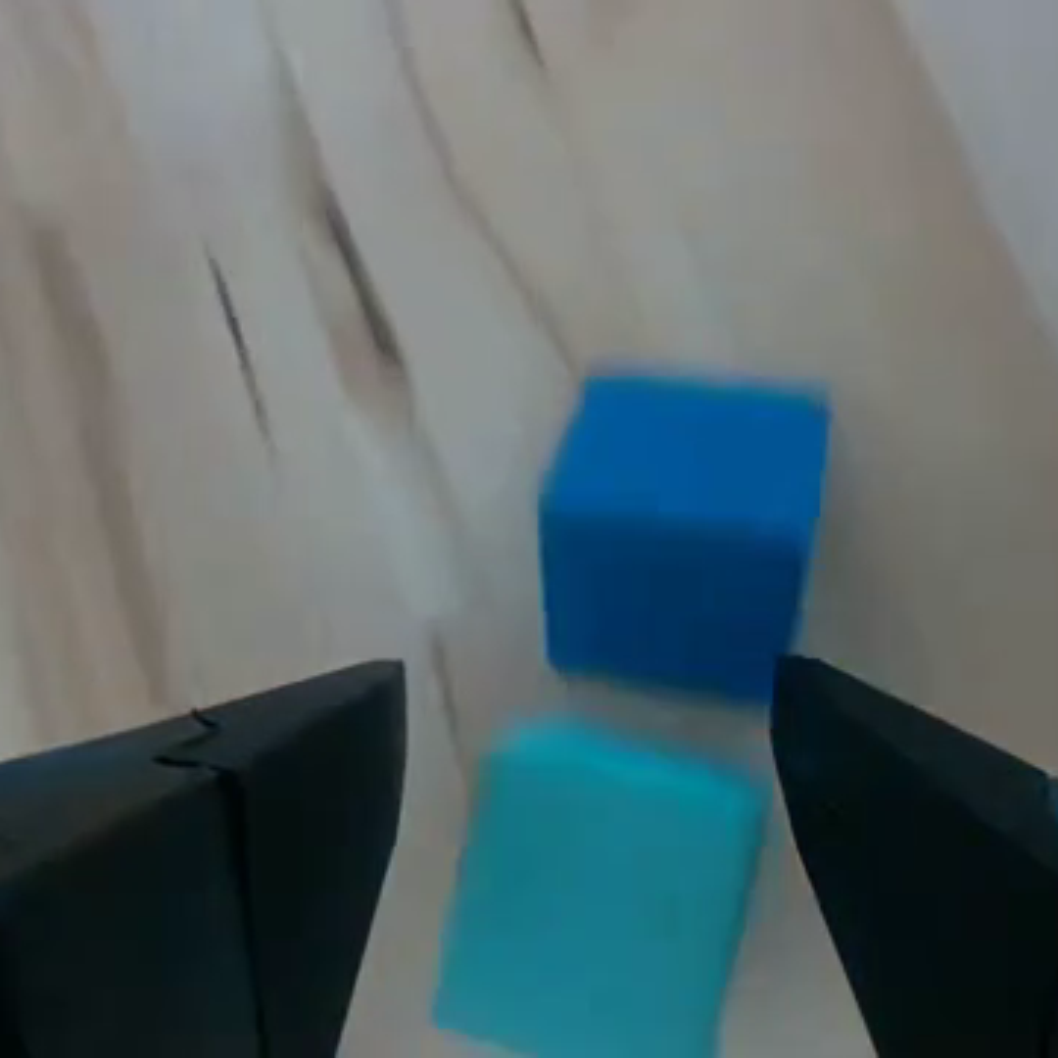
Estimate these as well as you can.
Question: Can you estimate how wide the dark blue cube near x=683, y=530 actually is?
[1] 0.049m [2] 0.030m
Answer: 2

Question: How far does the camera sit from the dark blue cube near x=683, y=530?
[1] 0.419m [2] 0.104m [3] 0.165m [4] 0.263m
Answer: 2

